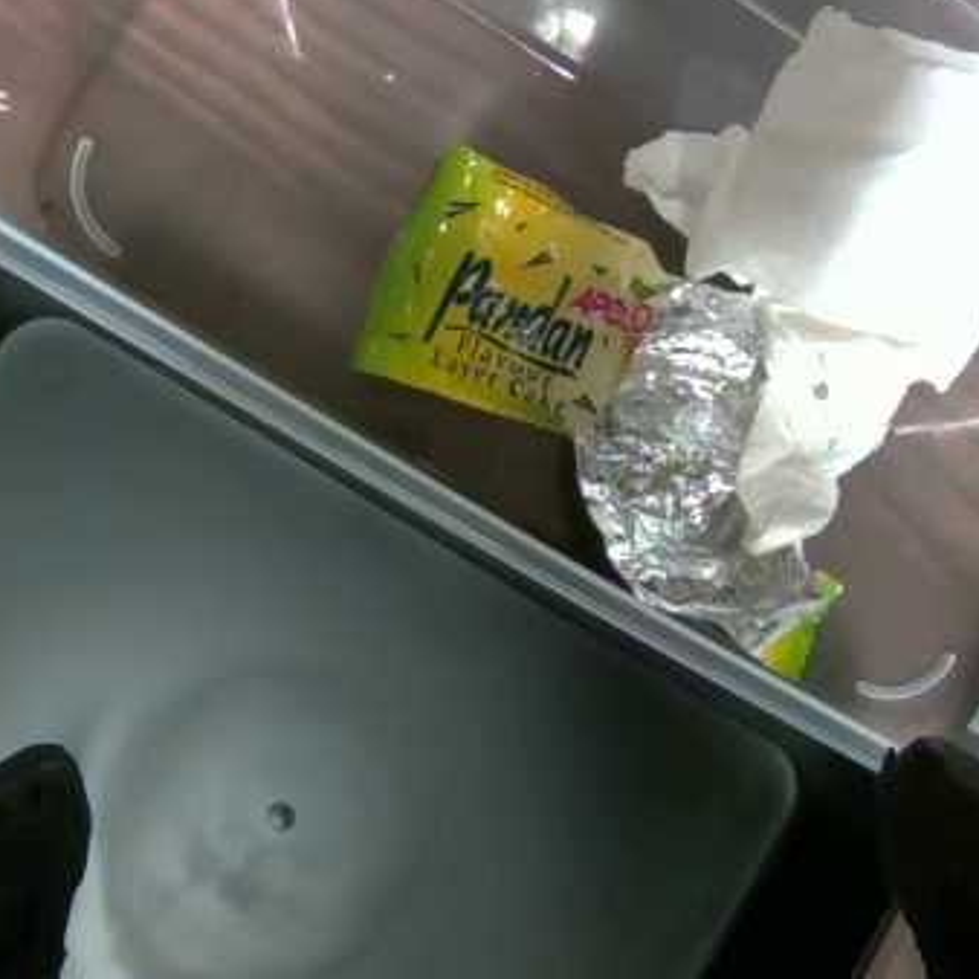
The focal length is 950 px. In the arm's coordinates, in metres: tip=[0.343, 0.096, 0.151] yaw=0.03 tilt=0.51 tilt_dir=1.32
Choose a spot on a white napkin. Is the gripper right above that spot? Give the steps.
White napkin: at (870, 195)
Going straight down, the gripper lands at: (391, 607)
Offset right in the image ≈ 0.094 m
Offset up in the image ≈ 0.093 m
Image right, in the arm's axes = (cos(yaw), sin(yaw)) = (cos(0.03), sin(0.03)) = (1.000, 0.030)
Image up, in the arm's axes = (-sin(yaw), cos(yaw)) = (-0.030, 1.000)
Move = offset right × image right + offset up × image up = 0.094 × (1.000, 0.030) + 0.093 × (-0.030, 1.000) = (0.091, 0.096) m
New position = tip + move = (0.343, 0.096) + (0.091, 0.096) = (0.434, 0.192) m
Length of the move = √(0.091² + 0.096²) = 0.132 m
Lined up (within 0.02 m)? 0.132 ≥ 0.02, so no
